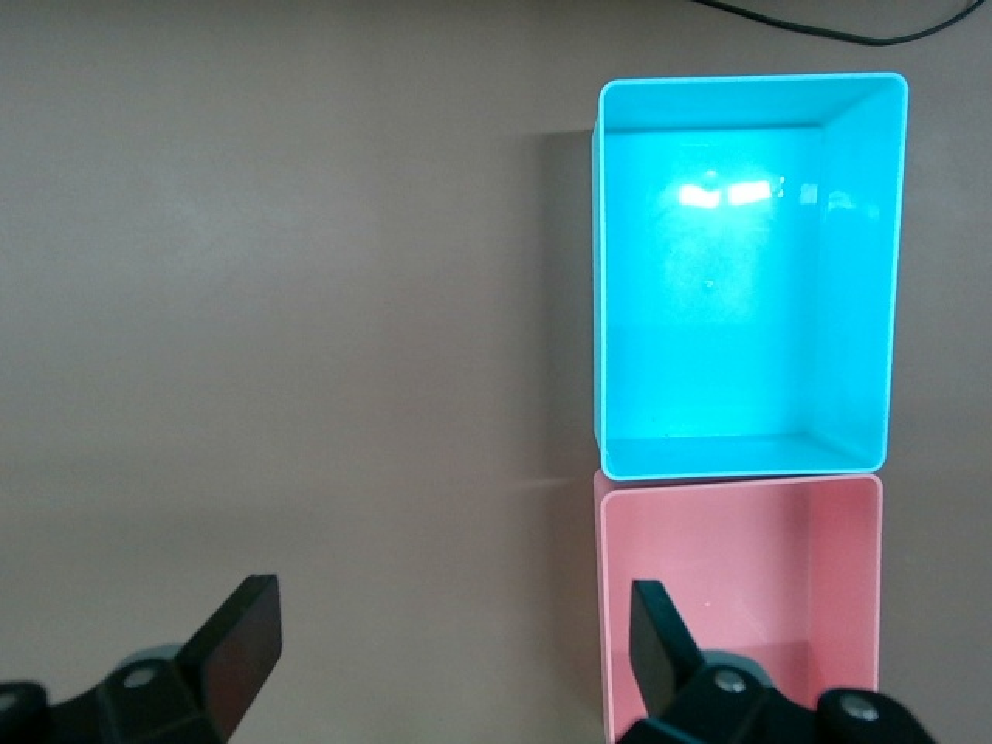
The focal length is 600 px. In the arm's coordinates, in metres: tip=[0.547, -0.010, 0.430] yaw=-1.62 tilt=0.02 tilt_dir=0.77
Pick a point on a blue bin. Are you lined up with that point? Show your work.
Blue bin: at (597, 278)
Where the gripper would land: (490, 390)
Gap right in the image ≈ 0.095 m
Gap up in the image ≈ 0.104 m
Image right, in the arm's axes = (cos(yaw), sin(yaw)) = (cos(-1.62), sin(-1.62)) = (-0.049, -0.999)
Image up, in the arm's axes = (-sin(yaw), cos(yaw)) = (0.999, -0.049)
Move = gap right * image right + gap up * image up = 0.095 * (-0.049, -0.999) + 0.104 * (0.999, -0.049) = (0.099, -0.100) m
New position = tip + move = (0.547, -0.010) + (0.099, -0.100) = (0.646, -0.110) m
Length of the move = sqrt(0.099^2 + (-0.100)^2) = 0.141 m
Lined up (within 0.02 m)? 0.141 >= 0.02, so no
